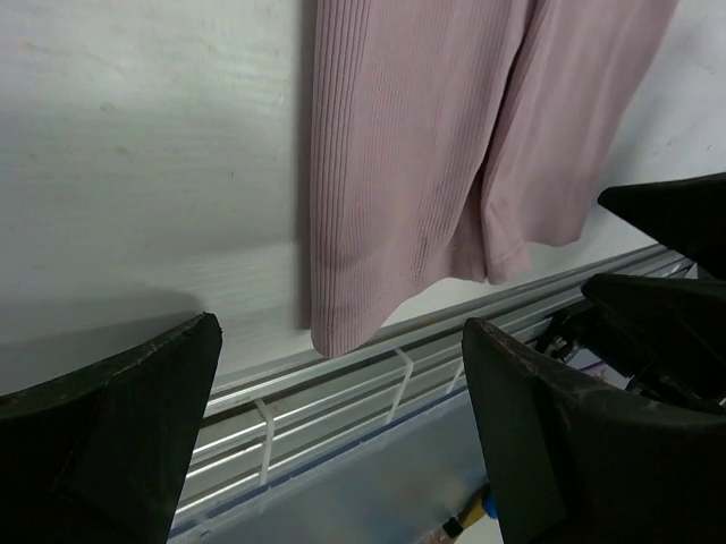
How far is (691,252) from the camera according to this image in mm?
282

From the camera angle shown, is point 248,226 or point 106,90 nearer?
point 106,90

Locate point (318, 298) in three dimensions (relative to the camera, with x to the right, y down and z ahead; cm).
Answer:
(-1.4, 0.8, 16.8)

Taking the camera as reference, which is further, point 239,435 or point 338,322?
point 239,435

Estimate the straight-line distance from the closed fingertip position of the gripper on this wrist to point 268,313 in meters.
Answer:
0.036

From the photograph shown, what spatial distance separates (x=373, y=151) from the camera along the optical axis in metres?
0.154

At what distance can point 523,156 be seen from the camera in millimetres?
213

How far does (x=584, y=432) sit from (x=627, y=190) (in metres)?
0.261

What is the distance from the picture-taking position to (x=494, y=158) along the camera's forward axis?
0.181 meters

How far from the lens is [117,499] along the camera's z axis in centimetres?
8.9

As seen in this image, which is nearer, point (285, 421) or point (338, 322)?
point (338, 322)

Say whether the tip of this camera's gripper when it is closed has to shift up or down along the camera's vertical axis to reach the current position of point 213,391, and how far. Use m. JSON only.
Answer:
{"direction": "down", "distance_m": 0.033}

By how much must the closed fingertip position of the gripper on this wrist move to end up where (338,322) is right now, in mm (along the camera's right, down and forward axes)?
(-1, 1, 26)

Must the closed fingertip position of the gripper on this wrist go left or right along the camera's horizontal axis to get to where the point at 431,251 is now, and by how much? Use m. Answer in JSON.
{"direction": "right", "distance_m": 0.041}

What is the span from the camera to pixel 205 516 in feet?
0.783

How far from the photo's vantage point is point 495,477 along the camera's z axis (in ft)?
0.374

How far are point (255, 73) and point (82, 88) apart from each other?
0.132 ft

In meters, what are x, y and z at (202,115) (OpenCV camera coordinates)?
(-0.039, -0.041, 0.113)

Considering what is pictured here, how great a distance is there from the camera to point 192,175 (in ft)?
0.395

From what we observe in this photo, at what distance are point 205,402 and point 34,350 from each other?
0.163 ft

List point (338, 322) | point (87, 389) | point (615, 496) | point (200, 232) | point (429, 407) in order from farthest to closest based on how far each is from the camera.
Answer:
point (429, 407)
point (338, 322)
point (200, 232)
point (87, 389)
point (615, 496)

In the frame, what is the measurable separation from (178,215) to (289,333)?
78mm

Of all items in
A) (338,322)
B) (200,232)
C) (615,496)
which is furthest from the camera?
(338,322)

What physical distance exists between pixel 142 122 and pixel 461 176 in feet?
0.412

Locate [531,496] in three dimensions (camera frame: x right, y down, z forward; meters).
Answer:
(0.036, 0.045, 0.090)

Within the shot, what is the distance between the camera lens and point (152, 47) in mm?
97

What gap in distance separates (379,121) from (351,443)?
0.229m
